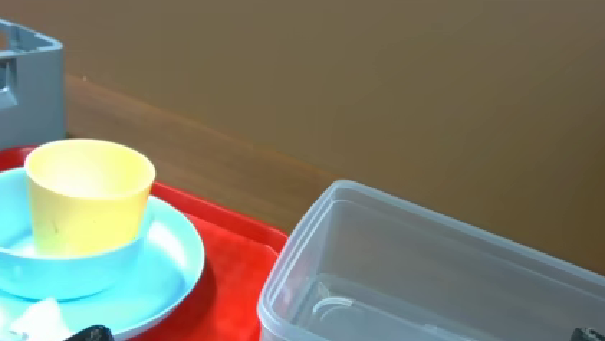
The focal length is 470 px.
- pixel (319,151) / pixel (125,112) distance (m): 0.260
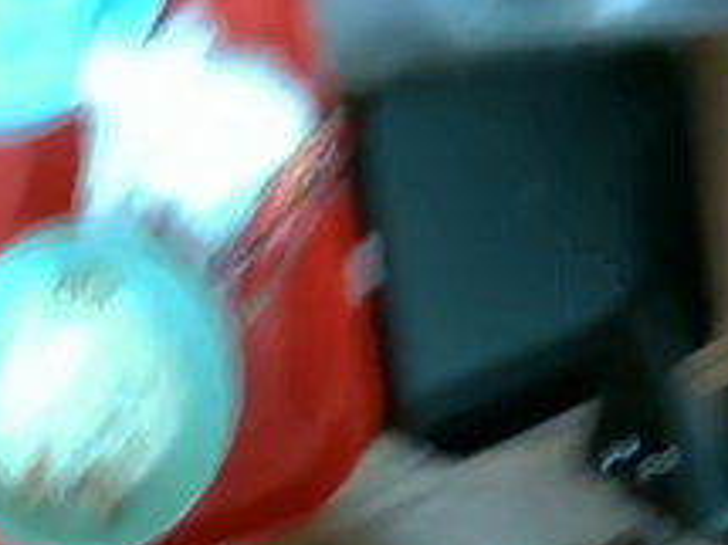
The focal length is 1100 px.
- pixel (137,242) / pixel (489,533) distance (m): 0.264
